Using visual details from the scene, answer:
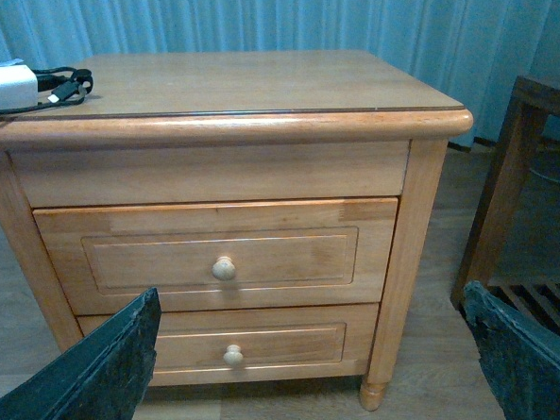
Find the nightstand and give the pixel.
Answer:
[210,81]

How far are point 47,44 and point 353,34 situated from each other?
100.1cm

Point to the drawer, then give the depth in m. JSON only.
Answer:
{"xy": [224, 256], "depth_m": 0.410}

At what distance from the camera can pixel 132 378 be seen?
0.281 feet

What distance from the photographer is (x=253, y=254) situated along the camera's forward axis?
412 mm

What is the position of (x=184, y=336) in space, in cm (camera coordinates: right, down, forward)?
(-12.2, 16.2, 47.8)

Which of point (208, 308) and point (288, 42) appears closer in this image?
point (208, 308)

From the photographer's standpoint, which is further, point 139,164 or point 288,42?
point 288,42

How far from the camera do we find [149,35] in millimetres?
1194

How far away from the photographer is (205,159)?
0.35m

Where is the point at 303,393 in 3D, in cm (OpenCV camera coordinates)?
(4.1, 31.7, 64.5)

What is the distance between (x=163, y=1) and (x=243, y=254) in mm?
1061

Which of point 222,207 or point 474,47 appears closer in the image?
point 222,207

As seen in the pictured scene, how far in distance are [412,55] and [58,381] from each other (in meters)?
1.55

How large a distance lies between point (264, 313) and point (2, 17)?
1254mm

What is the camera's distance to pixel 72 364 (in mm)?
71

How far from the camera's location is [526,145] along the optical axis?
24.52 inches

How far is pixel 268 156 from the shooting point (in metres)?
0.35

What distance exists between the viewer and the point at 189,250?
0.40 m
